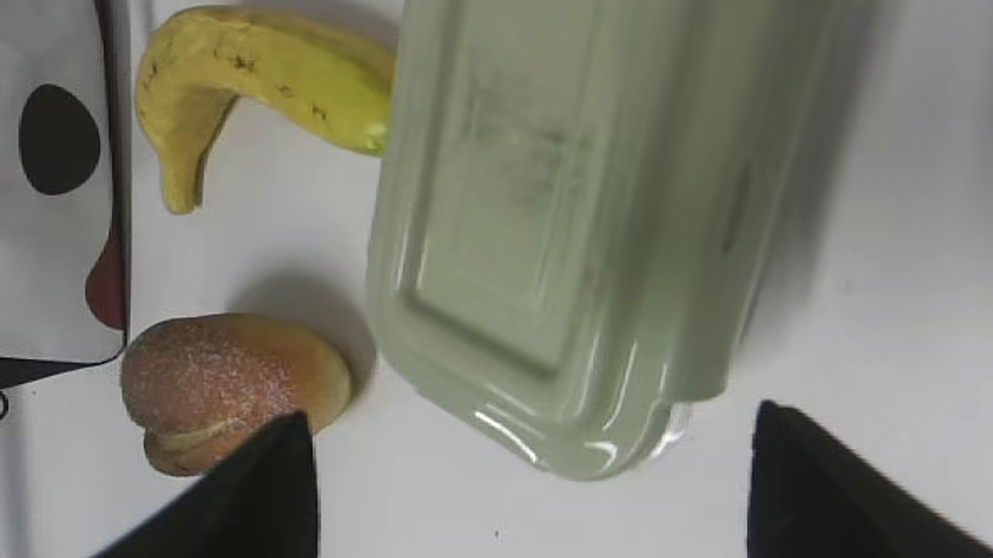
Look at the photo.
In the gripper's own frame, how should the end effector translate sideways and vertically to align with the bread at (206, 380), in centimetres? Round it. Left by 12cm and down by 8cm
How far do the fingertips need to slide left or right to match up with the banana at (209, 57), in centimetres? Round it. Left by 12cm
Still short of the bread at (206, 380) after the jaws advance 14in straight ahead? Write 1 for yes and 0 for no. 0
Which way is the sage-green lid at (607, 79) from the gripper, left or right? Right
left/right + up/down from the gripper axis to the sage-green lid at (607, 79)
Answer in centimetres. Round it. Right by 2cm and up by 4cm
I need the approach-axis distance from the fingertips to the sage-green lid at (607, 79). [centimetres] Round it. 7cm
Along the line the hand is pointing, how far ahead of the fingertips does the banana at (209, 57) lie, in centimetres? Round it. 22cm
